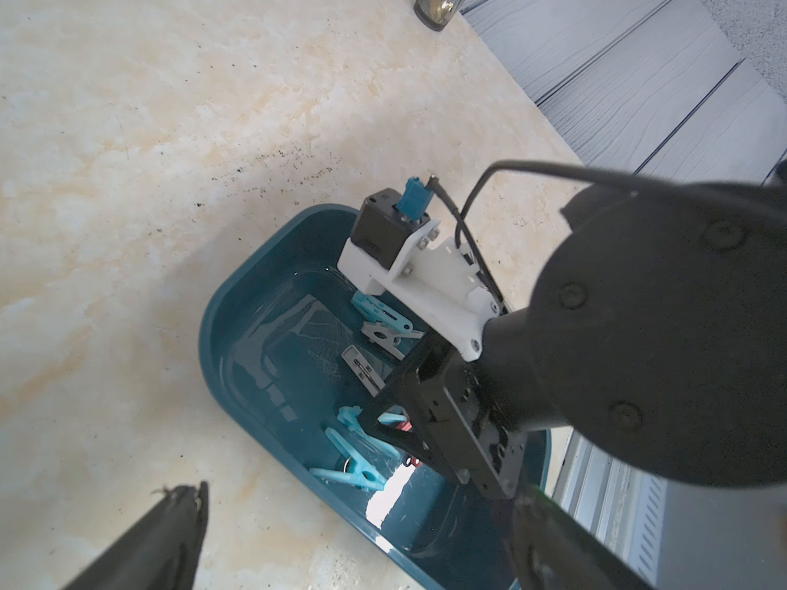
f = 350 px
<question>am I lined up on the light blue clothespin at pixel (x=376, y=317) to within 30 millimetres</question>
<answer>No</answer>
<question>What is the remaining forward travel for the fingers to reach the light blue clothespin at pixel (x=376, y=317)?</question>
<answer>0.186 metres</answer>
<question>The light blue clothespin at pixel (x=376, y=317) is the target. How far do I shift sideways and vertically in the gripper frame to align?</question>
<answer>Right: 0.028 metres / down: 0.057 metres</answer>
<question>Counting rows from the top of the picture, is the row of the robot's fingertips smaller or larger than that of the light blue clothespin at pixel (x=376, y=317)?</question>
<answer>Larger</answer>
